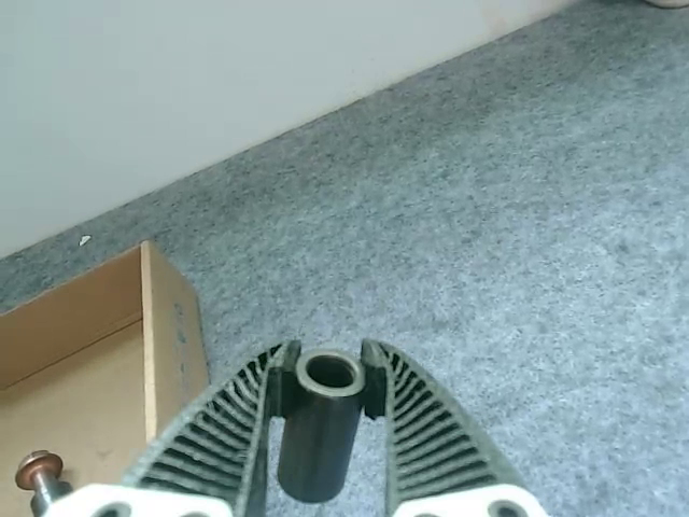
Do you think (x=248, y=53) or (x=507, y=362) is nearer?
(x=507, y=362)

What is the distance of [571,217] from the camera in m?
0.265

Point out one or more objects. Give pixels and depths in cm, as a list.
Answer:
- black sleeve (320, 432): 11.4 cm

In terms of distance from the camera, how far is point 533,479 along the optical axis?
18.6 cm

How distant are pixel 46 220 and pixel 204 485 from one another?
442 millimetres

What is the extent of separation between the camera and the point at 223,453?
0.278 ft

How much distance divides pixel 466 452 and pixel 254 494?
1.46 inches

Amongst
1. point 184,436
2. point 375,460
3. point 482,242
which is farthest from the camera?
point 482,242

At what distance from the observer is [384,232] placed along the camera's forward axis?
11.96 inches

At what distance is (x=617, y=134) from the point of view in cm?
29.6

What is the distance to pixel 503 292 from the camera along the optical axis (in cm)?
24.6

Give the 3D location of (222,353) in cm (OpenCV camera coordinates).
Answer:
(-7.8, 5.5, 28.0)

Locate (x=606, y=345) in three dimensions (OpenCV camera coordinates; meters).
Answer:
(0.108, 0.037, 0.211)

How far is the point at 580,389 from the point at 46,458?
0.259 m

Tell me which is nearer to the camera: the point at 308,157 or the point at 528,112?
the point at 528,112

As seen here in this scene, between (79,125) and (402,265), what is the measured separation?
292 mm

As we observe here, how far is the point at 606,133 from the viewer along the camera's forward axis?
0.981ft

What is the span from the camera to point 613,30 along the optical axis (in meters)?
0.371
